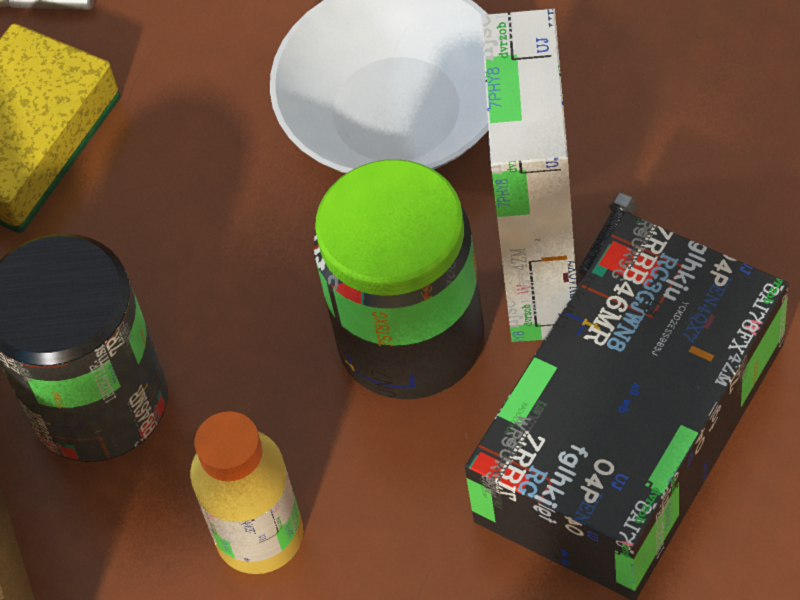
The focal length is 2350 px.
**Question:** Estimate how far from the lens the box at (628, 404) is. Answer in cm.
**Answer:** 112.4 cm.

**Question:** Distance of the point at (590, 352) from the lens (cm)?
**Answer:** 114.0 cm.

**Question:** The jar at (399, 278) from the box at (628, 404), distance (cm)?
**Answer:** 12.6 cm.

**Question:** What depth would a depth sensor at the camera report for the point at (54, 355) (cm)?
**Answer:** 111.6 cm.

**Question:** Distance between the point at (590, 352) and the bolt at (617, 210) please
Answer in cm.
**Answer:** 12.9 cm.

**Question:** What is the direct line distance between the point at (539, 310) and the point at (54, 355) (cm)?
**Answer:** 24.8 cm.

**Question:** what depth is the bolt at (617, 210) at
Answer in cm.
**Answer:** 124.4 cm.

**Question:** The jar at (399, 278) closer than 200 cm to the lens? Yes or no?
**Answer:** Yes.

